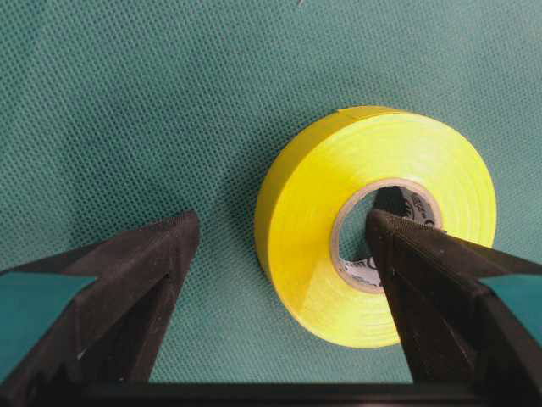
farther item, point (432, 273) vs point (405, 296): point (405, 296)
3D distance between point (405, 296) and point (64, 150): 10.1 centimeters
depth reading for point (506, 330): 8.7 centimeters
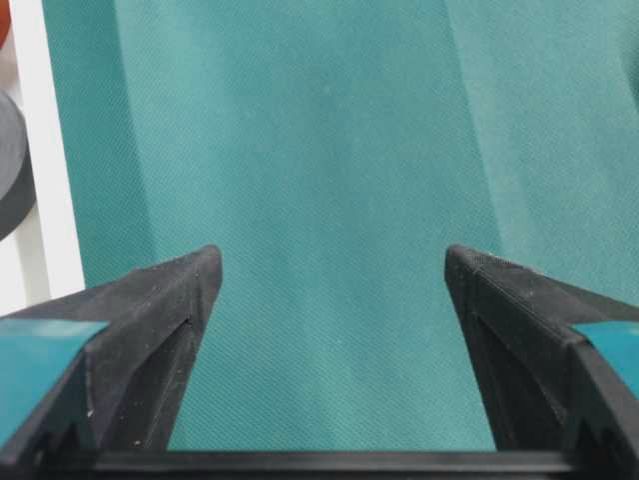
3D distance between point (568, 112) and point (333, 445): 15.0 centimeters
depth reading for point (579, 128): 23.6 centimeters
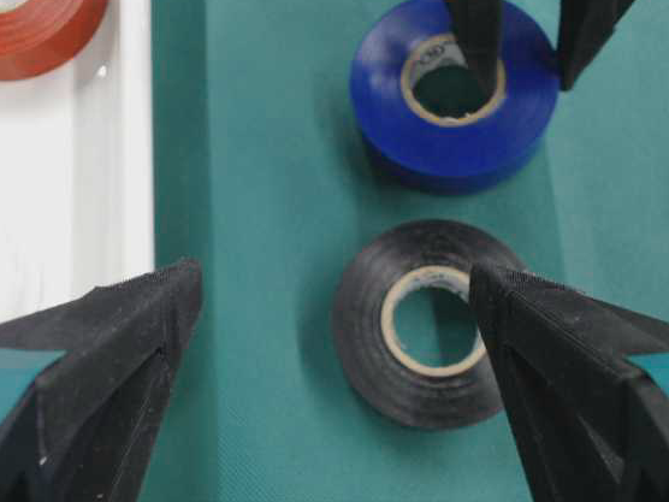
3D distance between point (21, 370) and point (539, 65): 22.1 centimeters
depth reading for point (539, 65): 26.9 centimeters
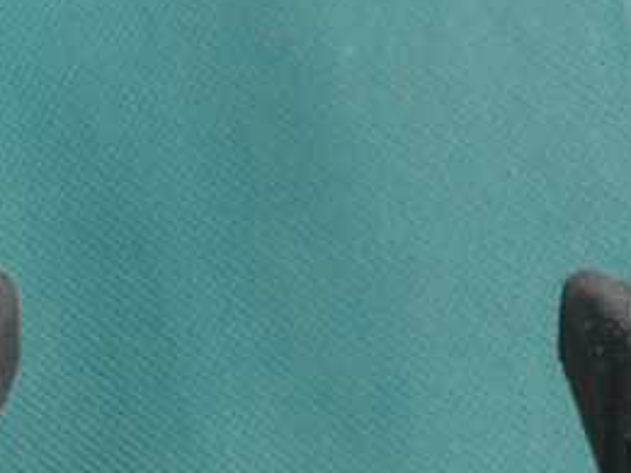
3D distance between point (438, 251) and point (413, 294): 0.8 centimeters
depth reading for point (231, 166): 24.4 centimeters
